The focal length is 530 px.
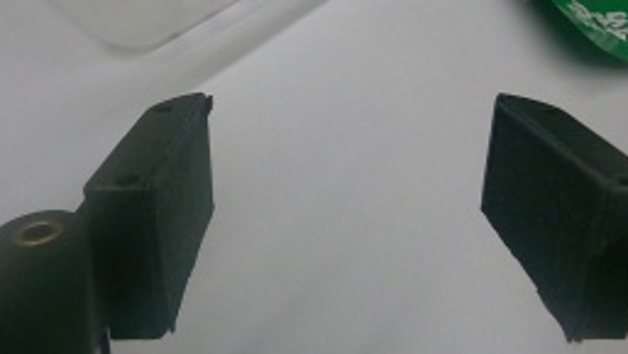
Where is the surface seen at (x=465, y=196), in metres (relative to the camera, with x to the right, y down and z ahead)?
(0.066, 0.008, 0.231)

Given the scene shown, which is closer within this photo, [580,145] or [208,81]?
[580,145]

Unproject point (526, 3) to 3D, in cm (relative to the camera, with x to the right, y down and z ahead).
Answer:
(13.3, -10.9, 32.6)

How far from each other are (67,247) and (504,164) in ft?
0.246

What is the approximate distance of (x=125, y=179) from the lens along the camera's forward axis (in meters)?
0.075

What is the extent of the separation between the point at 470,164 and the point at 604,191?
0.171 m

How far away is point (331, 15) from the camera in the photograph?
28.5cm

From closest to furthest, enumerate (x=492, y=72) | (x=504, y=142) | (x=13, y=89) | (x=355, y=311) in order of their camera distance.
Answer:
(x=504, y=142)
(x=355, y=311)
(x=13, y=89)
(x=492, y=72)

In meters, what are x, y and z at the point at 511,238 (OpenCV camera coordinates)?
(0.037, 0.011, 0.099)

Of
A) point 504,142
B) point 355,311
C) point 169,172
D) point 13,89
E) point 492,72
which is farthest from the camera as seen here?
point 492,72

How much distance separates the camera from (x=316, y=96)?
0.818 feet

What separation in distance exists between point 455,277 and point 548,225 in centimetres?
12.5

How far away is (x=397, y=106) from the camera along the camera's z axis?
0.255m

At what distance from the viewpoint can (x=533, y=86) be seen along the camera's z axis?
0.922 ft

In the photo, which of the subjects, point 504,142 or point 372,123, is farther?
point 372,123

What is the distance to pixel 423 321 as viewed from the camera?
0.638 ft

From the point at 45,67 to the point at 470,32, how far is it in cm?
22.1

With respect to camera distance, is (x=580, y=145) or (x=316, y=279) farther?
(x=316, y=279)

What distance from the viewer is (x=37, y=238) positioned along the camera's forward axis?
71mm

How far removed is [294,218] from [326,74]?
84 millimetres

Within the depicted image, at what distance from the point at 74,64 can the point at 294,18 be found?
0.367 ft

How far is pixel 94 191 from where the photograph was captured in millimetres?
72

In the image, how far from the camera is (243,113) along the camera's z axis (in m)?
0.236
